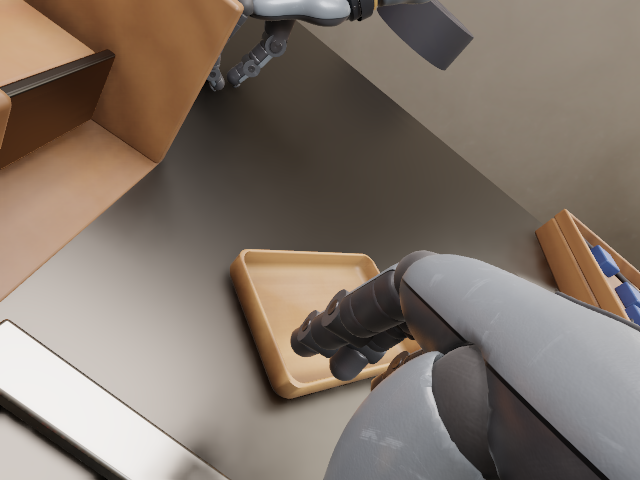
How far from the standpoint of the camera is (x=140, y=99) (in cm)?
29.8

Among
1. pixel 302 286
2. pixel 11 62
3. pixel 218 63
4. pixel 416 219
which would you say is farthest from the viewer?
pixel 416 219

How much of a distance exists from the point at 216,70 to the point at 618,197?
7.670 ft

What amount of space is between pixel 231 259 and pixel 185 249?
0.034 m

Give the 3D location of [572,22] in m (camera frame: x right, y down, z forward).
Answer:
(1.027, -0.885, 1.791)

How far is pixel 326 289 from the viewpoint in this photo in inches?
13.73

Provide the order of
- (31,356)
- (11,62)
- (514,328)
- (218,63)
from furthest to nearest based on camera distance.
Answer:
(218,63)
(11,62)
(31,356)
(514,328)

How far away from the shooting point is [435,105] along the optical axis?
2.066m

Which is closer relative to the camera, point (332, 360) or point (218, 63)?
point (332, 360)

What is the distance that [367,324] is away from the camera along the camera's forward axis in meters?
0.156

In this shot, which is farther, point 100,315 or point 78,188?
point 78,188

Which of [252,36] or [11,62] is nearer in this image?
[11,62]

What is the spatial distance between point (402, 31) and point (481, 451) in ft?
3.687

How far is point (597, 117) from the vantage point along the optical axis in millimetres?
1973

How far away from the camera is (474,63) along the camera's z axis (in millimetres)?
1938

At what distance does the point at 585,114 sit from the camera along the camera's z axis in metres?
1.975

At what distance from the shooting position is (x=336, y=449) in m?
0.094

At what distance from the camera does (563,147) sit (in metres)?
2.071

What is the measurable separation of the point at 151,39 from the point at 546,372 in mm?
289

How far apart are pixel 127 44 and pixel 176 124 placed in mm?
56

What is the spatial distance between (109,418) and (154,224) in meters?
0.133

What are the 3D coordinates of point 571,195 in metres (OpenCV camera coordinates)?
(1.253, -0.222, 2.193)

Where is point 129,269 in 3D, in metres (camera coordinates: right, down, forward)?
(-0.111, 0.017, 0.256)
